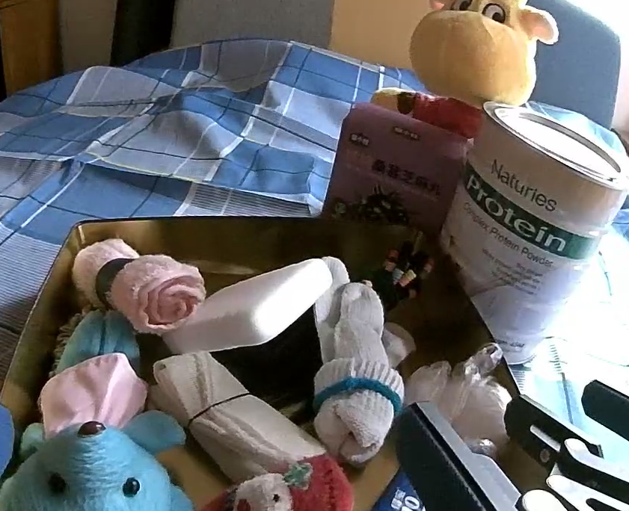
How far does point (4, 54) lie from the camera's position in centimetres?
95.8

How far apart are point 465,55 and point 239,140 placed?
334 millimetres

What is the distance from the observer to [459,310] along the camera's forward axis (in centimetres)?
30.8

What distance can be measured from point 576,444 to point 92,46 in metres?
1.52

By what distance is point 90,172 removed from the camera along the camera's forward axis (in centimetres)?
45.2

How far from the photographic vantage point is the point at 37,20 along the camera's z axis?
104.7cm

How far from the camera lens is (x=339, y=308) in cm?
28.1

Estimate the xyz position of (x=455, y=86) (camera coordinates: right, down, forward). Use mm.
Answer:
(117, -131, 336)

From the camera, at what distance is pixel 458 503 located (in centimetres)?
8.3

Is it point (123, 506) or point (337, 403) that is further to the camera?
point (337, 403)

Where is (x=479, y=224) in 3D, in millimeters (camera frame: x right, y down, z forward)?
(116, -21, 306)

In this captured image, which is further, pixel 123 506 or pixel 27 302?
pixel 27 302

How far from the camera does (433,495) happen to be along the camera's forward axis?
0.301 ft

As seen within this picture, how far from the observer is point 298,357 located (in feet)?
0.92

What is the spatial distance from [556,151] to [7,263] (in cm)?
43.4

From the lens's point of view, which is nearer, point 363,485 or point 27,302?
point 363,485

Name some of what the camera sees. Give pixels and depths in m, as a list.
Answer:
- gold tray (230, 235): 0.345 m

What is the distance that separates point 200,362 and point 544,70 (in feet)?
3.39
